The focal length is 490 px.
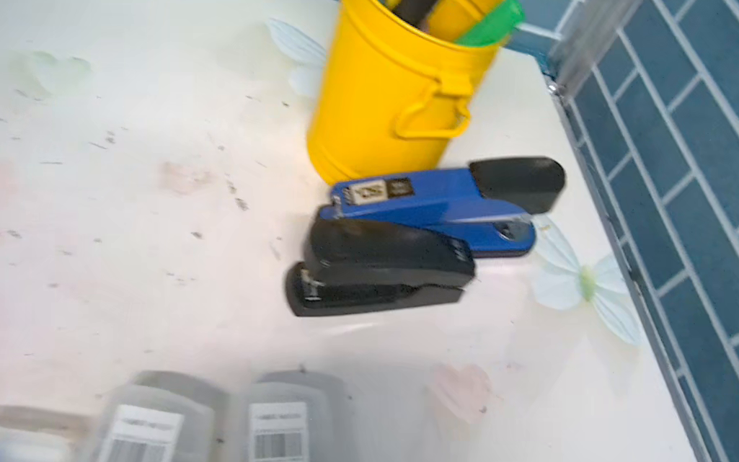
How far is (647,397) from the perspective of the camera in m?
0.308

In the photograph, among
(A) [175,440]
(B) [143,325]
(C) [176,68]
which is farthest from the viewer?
(C) [176,68]

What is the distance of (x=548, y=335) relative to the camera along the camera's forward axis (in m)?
0.311

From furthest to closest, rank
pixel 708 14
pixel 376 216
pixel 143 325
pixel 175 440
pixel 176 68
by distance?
pixel 708 14
pixel 176 68
pixel 376 216
pixel 143 325
pixel 175 440

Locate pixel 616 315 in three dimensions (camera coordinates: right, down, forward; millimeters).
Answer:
(177, 57, 341)

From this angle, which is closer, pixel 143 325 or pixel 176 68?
pixel 143 325

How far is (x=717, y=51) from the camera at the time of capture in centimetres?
39.1

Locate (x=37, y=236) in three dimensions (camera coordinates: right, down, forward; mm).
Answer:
(-164, 3, 245)

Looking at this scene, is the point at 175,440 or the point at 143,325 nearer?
the point at 175,440

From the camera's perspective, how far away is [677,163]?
1.362 ft

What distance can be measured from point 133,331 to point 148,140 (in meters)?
0.119

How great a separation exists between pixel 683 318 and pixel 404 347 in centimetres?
26.6

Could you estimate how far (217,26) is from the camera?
38.2 centimetres

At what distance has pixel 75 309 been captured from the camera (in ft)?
0.757

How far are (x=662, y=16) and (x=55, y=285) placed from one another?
512 millimetres

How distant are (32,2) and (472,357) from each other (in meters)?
0.358

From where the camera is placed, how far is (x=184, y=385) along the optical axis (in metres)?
0.227

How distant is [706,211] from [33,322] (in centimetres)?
45.5

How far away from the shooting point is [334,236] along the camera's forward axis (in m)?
0.244

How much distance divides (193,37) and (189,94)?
0.189 feet

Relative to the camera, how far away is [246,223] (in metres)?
0.287

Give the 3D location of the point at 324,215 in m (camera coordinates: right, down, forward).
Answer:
(-0.026, -0.007, 0.285)

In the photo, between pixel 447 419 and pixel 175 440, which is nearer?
pixel 175 440
